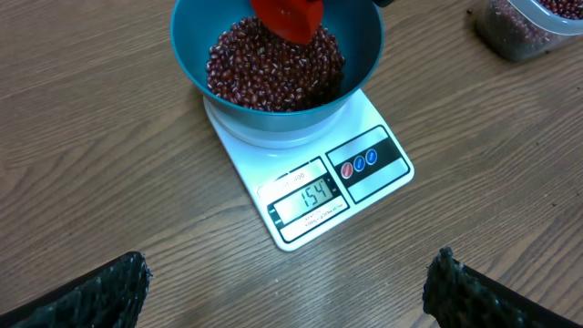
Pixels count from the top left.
the white scale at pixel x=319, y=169 lateral offset from the fingertips:
1.0 inches to the right.
the blue bowl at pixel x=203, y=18 side relative to gripper (left/right):
Left.
range to the display at pixel x=314, y=194 from gripper tips:
6.9 inches.
forward gap from fingertips along the approach axis to the red scoop:
8.1 inches.
Cam-frame fingertip up/down to face the blue bowl:
Up.
